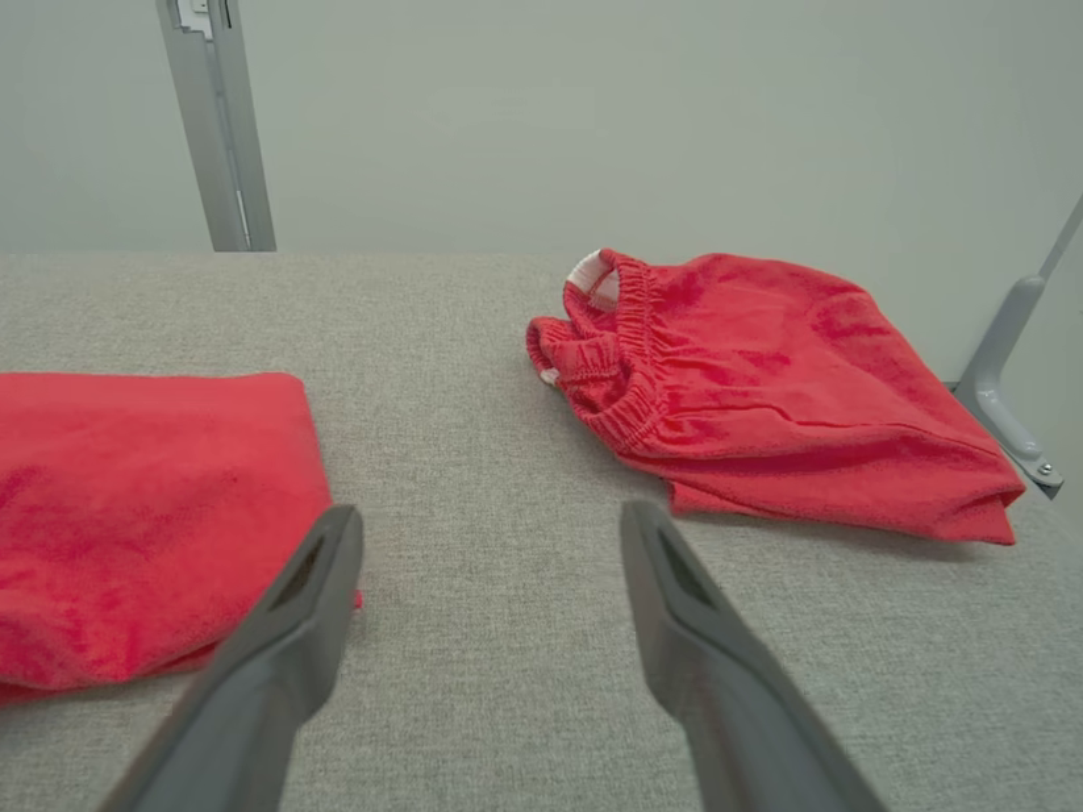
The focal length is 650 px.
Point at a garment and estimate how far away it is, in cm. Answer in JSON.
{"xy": [733, 366], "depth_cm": 29.4}
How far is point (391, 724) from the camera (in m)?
0.193
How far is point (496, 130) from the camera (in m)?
0.660
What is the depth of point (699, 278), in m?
0.330
